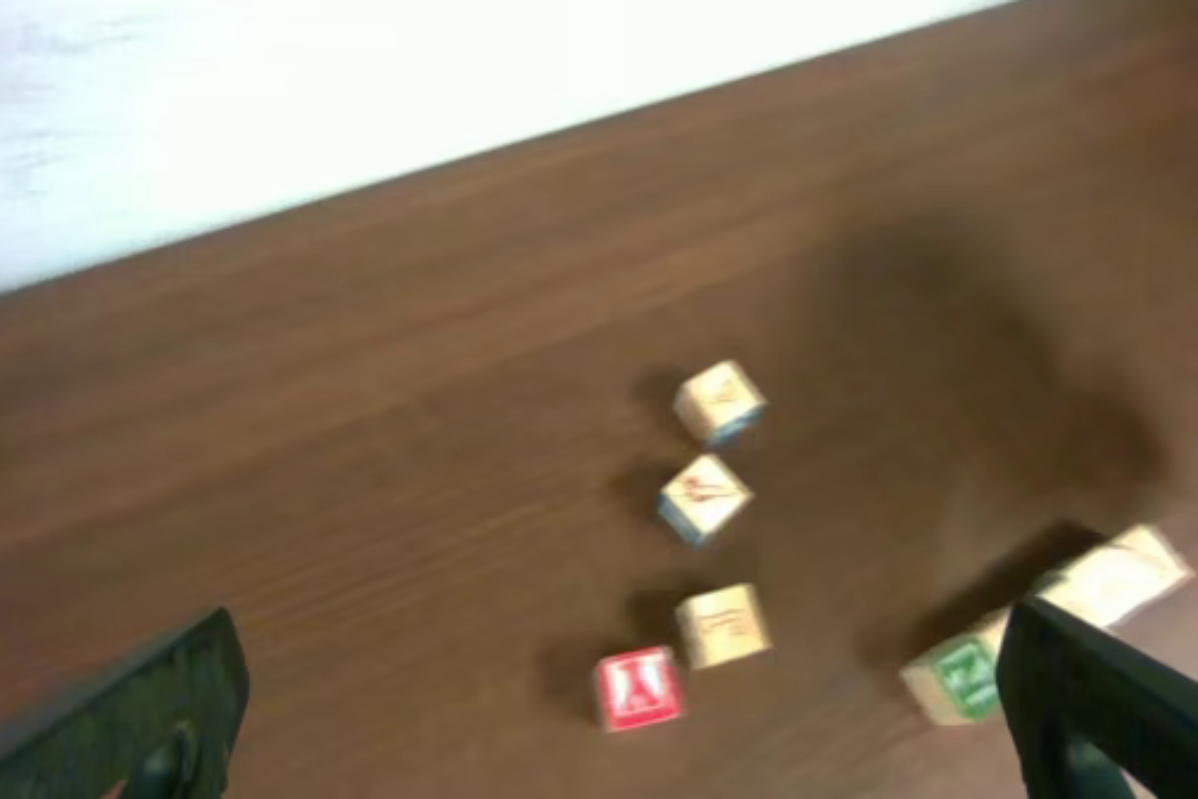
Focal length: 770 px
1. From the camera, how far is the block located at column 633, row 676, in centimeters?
34.2 centimetres
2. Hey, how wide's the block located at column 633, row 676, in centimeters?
3.5 centimetres
